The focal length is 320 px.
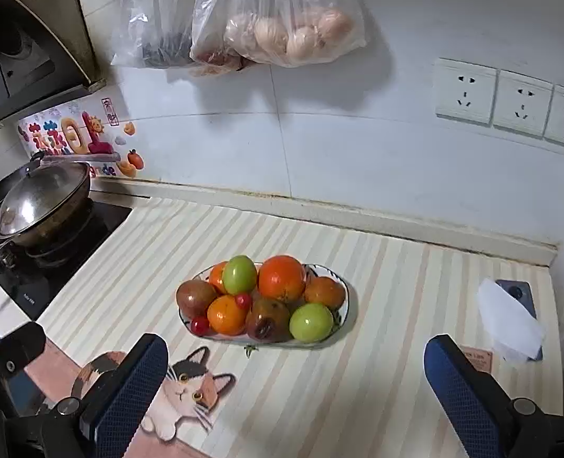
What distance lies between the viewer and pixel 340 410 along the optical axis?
0.370m

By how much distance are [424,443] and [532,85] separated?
498 mm

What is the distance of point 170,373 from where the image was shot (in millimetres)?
444

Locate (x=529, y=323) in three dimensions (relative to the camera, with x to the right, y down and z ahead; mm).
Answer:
(363, 135, 362)

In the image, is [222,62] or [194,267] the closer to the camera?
[222,62]

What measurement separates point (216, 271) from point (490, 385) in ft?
1.570

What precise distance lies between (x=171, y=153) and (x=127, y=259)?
26.1 centimetres

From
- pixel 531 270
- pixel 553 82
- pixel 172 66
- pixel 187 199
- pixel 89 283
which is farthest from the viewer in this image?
pixel 187 199

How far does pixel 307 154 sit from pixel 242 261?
232 millimetres

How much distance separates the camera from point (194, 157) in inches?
27.42

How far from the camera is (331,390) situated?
39.4 centimetres

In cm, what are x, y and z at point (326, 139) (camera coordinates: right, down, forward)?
(7.4, -15.3, 53.9)

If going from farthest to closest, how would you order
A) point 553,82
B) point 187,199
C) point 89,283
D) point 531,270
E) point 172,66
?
point 187,199
point 89,283
point 531,270
point 172,66
point 553,82

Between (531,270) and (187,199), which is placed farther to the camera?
(187,199)

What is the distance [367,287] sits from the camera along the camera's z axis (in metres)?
0.518

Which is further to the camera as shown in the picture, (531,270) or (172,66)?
(531,270)

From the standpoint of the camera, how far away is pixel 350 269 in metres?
0.552

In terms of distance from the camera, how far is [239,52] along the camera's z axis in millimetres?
401

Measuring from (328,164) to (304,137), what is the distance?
0.065m

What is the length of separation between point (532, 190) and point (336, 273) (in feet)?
1.225

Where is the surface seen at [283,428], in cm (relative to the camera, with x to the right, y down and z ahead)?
(0.0, 25.6, 36.2)

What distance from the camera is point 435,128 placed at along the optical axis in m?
0.440

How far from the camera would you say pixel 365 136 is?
1.655 ft
